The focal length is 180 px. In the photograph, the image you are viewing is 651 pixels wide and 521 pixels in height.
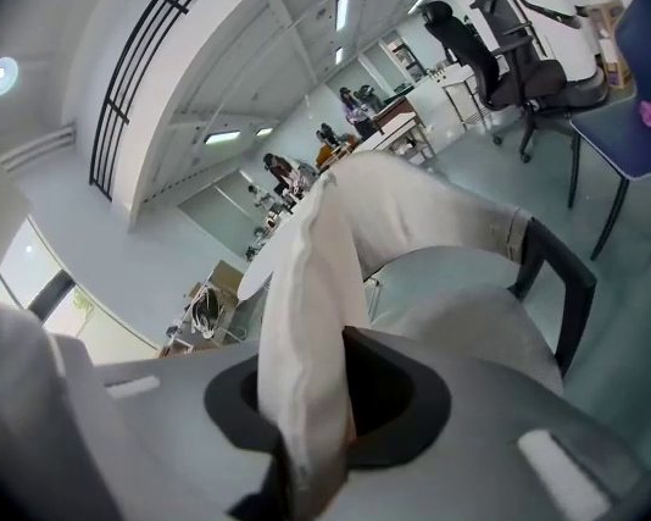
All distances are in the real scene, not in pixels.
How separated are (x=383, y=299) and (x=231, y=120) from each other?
4.32 meters

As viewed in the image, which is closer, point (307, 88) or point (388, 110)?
point (388, 110)

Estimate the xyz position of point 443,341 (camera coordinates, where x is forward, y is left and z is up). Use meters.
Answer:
(0.322, -0.233, -0.168)

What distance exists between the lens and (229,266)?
3.59 metres

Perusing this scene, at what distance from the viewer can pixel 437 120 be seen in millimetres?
2484

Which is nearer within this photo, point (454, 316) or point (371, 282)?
point (454, 316)

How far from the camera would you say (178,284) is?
2.72 meters

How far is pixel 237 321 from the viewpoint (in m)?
2.73

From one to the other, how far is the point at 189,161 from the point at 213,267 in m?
2.31

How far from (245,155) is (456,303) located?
655.2 cm

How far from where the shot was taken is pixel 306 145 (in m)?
5.26

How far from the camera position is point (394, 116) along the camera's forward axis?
8.368 feet

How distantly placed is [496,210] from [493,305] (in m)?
0.20

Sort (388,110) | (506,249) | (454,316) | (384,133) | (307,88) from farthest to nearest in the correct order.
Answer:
1. (307,88)
2. (388,110)
3. (384,133)
4. (454,316)
5. (506,249)

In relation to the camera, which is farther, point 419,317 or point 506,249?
point 419,317

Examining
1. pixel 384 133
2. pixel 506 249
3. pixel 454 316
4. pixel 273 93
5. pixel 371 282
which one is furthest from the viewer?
pixel 273 93

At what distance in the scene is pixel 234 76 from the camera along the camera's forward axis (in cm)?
187.9

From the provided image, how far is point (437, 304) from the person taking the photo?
15.03 inches

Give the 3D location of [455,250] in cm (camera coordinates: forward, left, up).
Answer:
(87.8, -71.0, 3.8)

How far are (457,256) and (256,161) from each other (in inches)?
242.13

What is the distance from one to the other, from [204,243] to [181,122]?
237.1 centimetres

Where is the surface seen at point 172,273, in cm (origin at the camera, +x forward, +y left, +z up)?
(270.8, 263.4, -29.8)

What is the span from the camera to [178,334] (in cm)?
193.4
